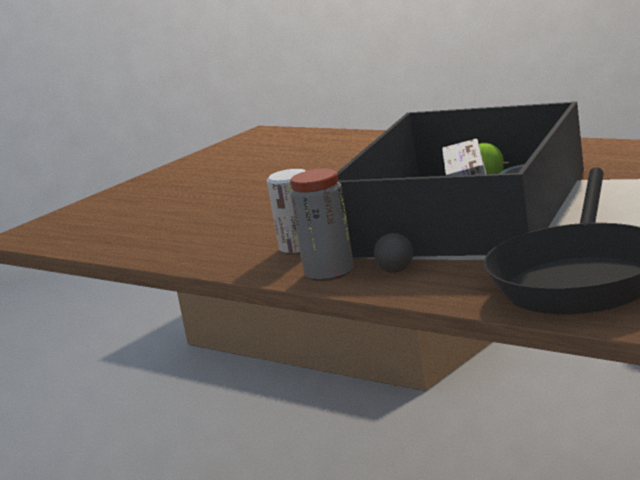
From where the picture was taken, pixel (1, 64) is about four hundred twenty-four centimetres away.
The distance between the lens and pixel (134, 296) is four hundred ten centimetres.
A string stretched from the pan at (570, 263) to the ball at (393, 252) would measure twenty-five centimetres.
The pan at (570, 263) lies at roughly one hundred seventy-five centimetres from the camera.
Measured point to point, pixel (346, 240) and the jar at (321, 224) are five centimetres apart.
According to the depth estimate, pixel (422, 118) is two hundred twenty-three centimetres from the camera.
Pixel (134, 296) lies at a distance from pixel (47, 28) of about ninety-four centimetres.
